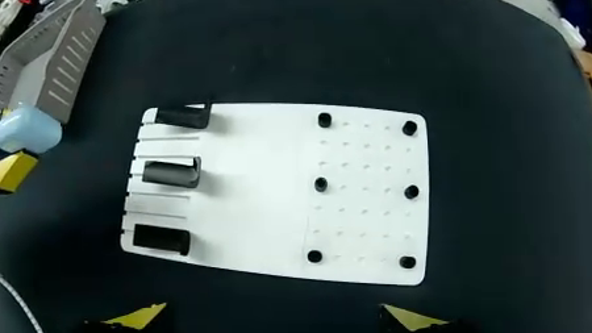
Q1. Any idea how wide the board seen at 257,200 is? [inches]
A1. about 6 inches

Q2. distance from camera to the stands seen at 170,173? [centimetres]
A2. about 23 centimetres

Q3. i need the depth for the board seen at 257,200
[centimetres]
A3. about 24 centimetres

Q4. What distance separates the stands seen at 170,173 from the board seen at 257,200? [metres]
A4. about 0.08 metres

